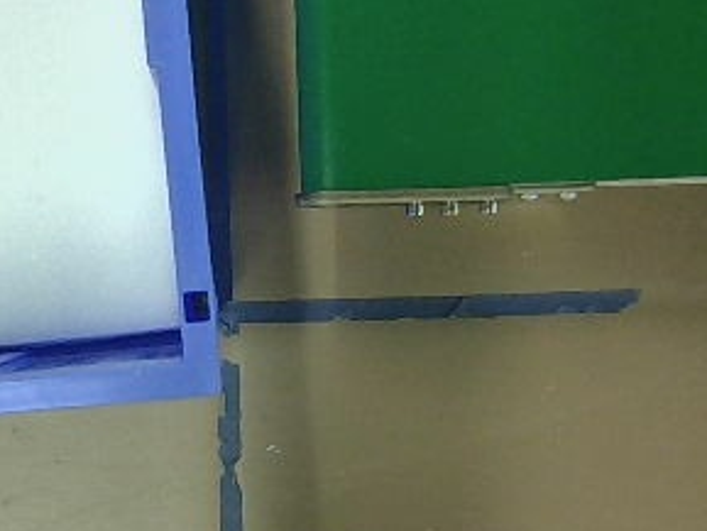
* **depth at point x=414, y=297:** 20.2 inches
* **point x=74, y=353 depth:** 18.1 inches
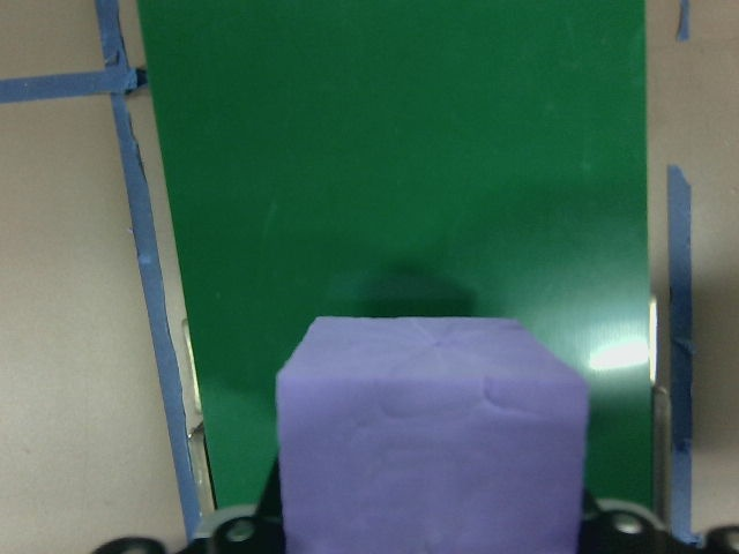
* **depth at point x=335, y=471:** 4.3 inches
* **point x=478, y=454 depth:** 4.3 inches
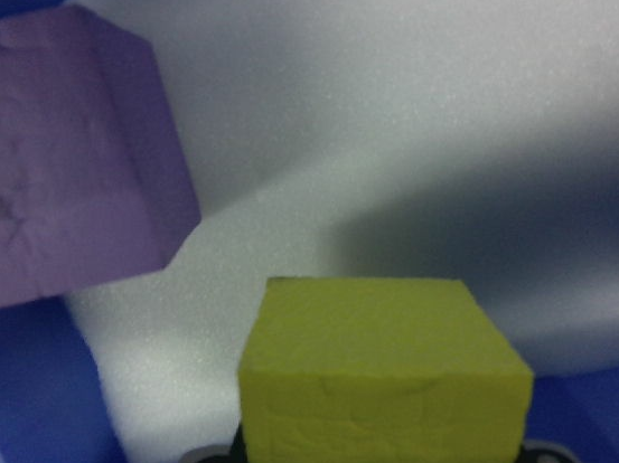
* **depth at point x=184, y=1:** 6.9 inches
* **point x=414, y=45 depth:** 7.0 inches
